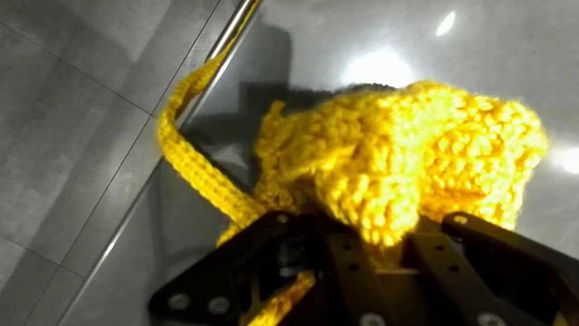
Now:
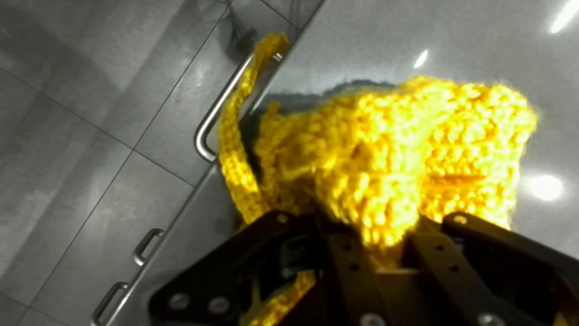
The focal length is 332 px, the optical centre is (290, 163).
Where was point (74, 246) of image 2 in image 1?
[99, 210]
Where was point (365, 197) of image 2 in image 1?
moved
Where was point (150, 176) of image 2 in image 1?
hidden
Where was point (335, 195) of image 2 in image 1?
moved
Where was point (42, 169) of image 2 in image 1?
[65, 134]
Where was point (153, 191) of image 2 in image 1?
hidden
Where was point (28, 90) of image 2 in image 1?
[47, 56]
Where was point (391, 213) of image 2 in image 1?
moved
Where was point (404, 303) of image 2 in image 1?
on the gripper
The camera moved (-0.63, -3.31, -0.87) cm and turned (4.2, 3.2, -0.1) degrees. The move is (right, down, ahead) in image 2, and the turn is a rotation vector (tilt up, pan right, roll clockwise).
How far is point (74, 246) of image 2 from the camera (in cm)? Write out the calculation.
In image 1: (99, 210)
Lens distortion: small
Without the rotation = (99, 210) rotated by (-4.2, -3.2, 0.1) degrees = (71, 237)
Parallax in y = 237 − 246 = -9 px, too small to triangulate
Depth ≈ 105.7 cm
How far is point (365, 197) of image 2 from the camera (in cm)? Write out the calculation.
In image 1: it moved, so can't triangulate
Depth ≈ 11.1 cm
